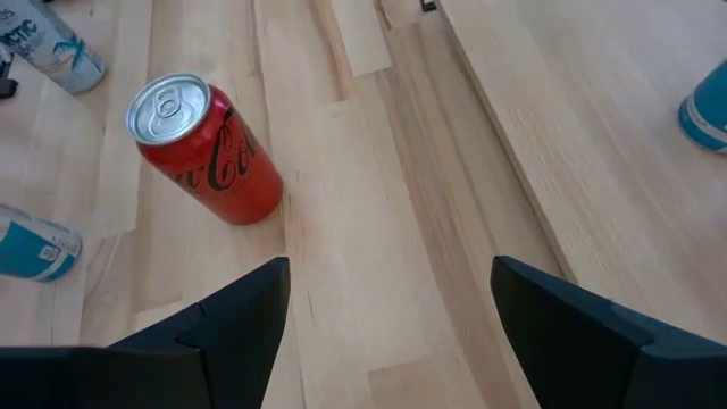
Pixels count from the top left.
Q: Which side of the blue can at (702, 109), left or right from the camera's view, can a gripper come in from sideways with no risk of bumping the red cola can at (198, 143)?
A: right
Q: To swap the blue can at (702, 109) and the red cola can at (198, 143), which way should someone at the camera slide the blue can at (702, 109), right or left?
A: left
